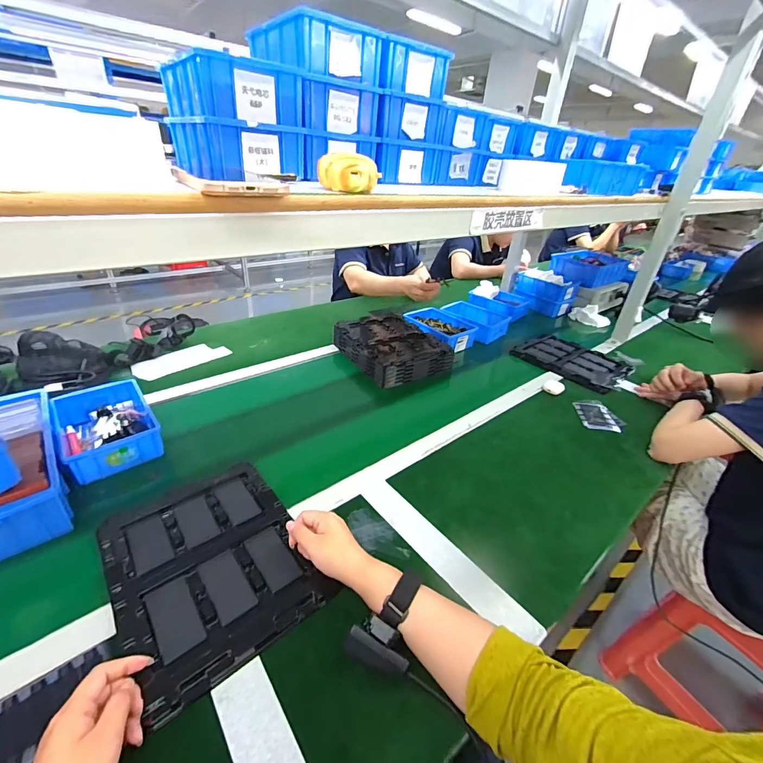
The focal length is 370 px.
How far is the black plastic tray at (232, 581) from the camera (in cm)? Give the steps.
Edge pixels: (142, 723), (340, 586)
Physical size ≈ 31.4 cm
Size in the image = √((340 - 142)² + (723 - 586)²) = 241 px
Depth = focal length · physical size / size in the image = 370 · 31.4 / 241 = 48.2 cm
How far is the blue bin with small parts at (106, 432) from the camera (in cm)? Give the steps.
Edge pixels: (56, 449), (158, 422)
Physical size ≈ 18.9 cm
Size in the image = √((158 - 56)² + (449 - 422)²) = 106 px
Depth = focal length · physical size / size in the image = 370 · 18.9 / 106 = 66.0 cm
